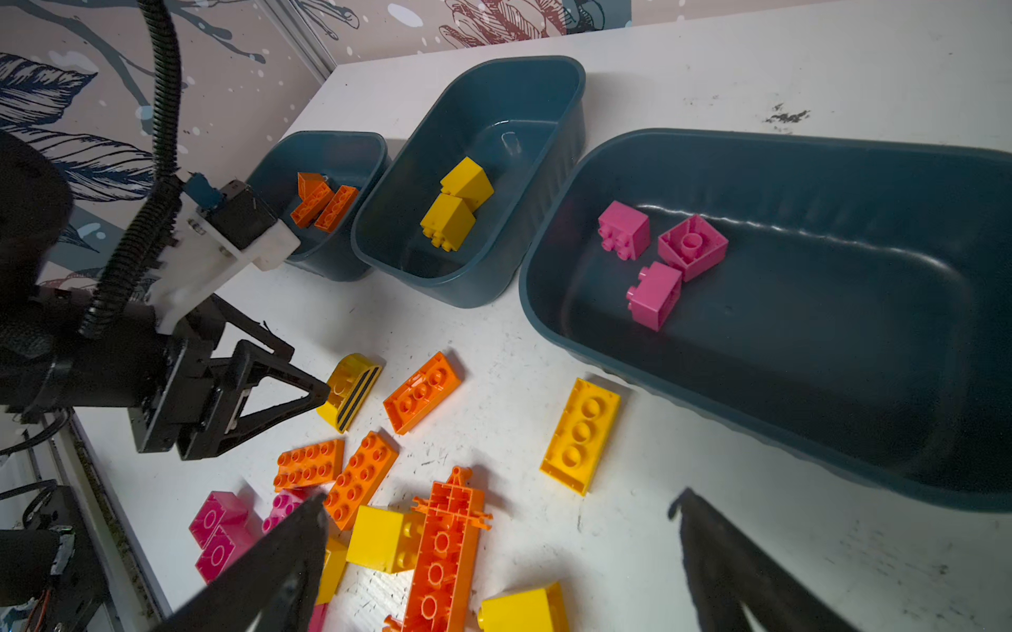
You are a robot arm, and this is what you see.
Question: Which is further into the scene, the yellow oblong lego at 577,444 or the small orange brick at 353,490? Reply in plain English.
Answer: From the camera's viewpoint, the farther of the yellow oblong lego at 577,444 and the small orange brick at 353,490 is the small orange brick.

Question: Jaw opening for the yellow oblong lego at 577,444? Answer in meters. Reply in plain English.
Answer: To grasp the yellow oblong lego at 577,444, the gripper must open about 0.033 meters.

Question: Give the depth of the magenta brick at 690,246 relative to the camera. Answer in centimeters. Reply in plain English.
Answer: From where the picture was taken, the magenta brick at 690,246 is about 26.0 centimeters away.

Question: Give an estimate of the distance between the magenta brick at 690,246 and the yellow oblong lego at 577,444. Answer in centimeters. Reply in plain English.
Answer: A straight line from the magenta brick at 690,246 to the yellow oblong lego at 577,444 would be 15.6 centimeters long.

